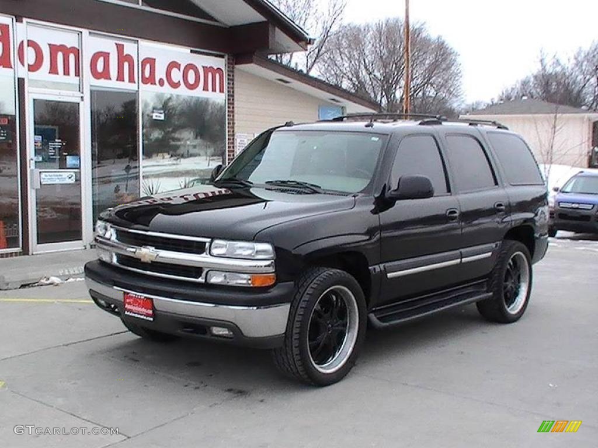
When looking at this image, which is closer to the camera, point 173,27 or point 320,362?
point 320,362

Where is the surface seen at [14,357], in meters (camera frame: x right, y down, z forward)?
(-2.35, 1.11, 5.78)

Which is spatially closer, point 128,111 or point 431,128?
point 431,128

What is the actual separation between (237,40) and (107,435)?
9.88 metres

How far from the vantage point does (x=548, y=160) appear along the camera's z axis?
41.2m

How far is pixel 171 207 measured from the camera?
17.3ft

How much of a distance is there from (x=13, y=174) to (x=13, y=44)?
183 cm

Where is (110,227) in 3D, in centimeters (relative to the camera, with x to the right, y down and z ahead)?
(-148, 3, 546)

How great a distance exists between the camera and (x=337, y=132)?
20.7 feet

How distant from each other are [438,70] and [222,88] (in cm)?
4190

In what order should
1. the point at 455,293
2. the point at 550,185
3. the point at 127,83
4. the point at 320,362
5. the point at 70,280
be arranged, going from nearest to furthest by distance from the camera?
the point at 320,362, the point at 455,293, the point at 70,280, the point at 127,83, the point at 550,185

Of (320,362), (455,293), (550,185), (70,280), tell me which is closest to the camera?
(320,362)

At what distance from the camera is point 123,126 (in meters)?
11.5

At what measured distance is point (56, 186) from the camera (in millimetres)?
10516

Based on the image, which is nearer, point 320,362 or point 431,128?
point 320,362

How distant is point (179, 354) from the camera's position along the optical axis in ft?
19.2

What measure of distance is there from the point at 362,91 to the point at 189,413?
4600 centimetres

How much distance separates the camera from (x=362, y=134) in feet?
20.2

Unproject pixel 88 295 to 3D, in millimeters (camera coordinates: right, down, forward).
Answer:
(-2511, 853, 8336)

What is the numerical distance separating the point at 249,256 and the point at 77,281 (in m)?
5.26

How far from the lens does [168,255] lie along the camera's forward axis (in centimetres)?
487

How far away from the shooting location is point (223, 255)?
468 centimetres

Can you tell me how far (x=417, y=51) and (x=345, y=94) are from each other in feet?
123
